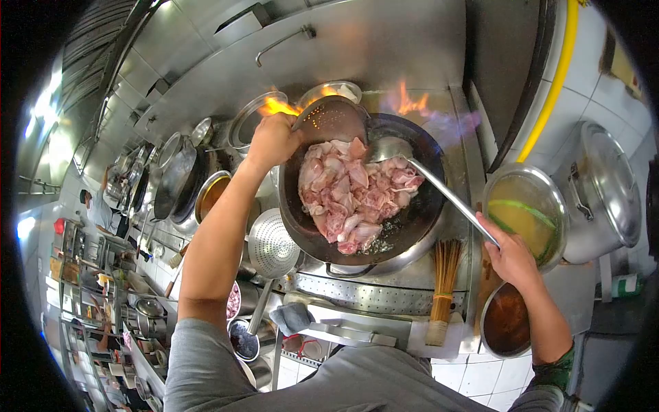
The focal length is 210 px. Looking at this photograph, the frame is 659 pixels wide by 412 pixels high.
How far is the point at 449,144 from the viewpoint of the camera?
0.69 meters

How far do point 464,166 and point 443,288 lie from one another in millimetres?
430

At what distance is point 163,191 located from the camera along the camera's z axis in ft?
3.19

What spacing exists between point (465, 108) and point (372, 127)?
18.53 inches

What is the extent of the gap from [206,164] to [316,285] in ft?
2.76

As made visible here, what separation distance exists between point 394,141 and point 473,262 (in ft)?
1.34

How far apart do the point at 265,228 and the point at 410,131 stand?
59.9 centimetres

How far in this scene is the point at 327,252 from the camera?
506mm

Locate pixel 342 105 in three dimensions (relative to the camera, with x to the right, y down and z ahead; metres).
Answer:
(-0.001, -0.251, 0.473)

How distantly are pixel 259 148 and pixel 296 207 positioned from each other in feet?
0.94

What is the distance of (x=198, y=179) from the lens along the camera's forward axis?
0.91 m

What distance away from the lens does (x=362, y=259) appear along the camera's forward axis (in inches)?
19.48

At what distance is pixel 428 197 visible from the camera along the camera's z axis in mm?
504

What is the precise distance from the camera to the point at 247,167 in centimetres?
28.2

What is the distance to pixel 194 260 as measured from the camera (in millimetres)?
239

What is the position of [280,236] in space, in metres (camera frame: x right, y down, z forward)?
(-0.229, 0.103, 0.749)

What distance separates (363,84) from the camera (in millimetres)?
913

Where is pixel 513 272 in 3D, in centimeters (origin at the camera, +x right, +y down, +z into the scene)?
(28.6, 10.8, 25.7)
